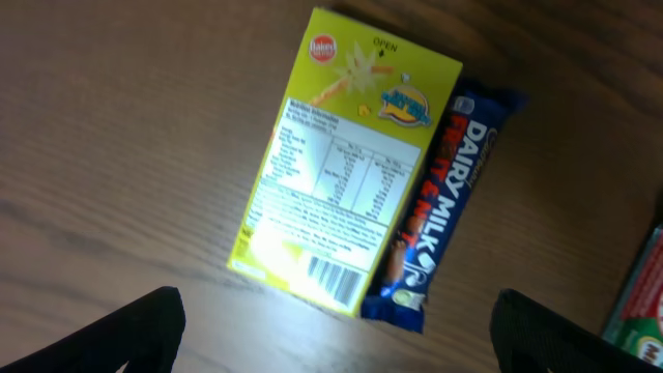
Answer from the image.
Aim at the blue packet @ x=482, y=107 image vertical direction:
up
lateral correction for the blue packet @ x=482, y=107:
right 7.8 centimeters
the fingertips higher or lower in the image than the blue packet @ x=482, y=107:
lower
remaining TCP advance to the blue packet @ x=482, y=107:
10.5 centimeters
